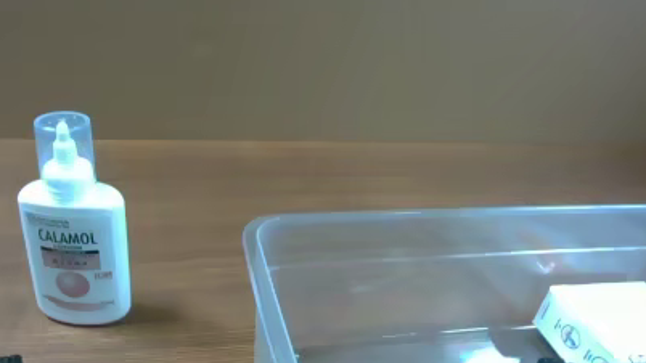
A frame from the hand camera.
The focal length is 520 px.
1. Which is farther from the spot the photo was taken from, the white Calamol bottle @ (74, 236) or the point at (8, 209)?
The point at (8, 209)
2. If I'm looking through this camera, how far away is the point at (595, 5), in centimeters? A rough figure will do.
67 cm
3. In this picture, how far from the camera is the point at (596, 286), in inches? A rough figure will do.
15 in
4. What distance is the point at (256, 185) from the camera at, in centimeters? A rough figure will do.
53 cm
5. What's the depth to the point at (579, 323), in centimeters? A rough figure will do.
34 cm
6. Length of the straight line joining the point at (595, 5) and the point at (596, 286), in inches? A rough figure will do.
17 in
